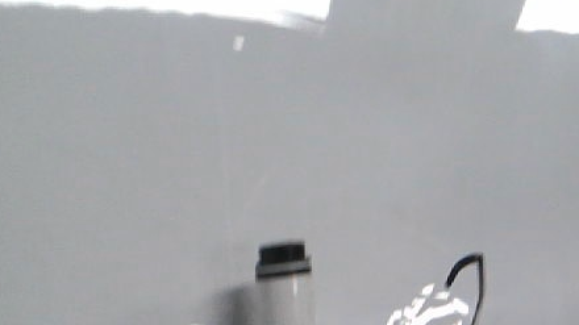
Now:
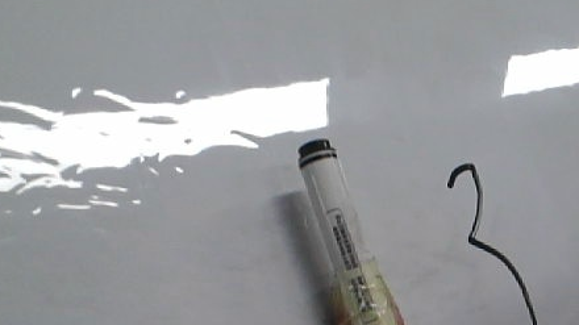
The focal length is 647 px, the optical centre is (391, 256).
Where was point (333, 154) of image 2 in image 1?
[306, 268]
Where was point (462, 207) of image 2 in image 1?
[456, 314]
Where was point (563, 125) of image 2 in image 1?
out of view
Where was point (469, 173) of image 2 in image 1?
[474, 266]
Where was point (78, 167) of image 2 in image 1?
out of view
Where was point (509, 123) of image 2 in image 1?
[537, 208]
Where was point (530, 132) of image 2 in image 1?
[558, 222]
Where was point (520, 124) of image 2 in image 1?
[549, 211]
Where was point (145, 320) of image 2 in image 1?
out of view
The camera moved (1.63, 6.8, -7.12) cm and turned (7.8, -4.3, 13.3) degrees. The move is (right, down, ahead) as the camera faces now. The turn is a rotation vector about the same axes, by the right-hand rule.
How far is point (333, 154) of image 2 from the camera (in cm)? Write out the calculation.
Match in image 1: (306, 268)
Lens distortion: small
With the camera's turn undone = (306, 268) rotated by (-7.8, 4.3, -13.3) degrees = (369, 370)
Shift in y = 370 - 154 = 216 px
Pixels from centre = 370 - 256 = 114 px
Depth = (focal length * move down - pixels from centre * move ahead) / shift = (647 * 6.8 - 114 * (-7.12)) / 216 = (4399.6 - (-811.68)) / 216 = 5211.28 / 216 = 24.1 cm
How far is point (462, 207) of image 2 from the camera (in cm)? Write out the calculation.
Match in image 1: (456, 314)
Lens distortion: small
With the camera's turn undone = (456, 314) rotated by (-7.8, 4.3, -13.3) degrees = (529, 382)
Shift in y = 382 - 207 = 175 px
Pixels from centre = 382 - 256 = 126 px
Depth = (focal length * move down - pixels from centre * move ahead) / shift = (647 * 6.8 - 126 * (-7.12)) / 175 = (4399.6 - (-897.12)) / 175 = 5296.72 / 175 = 30.3 cm
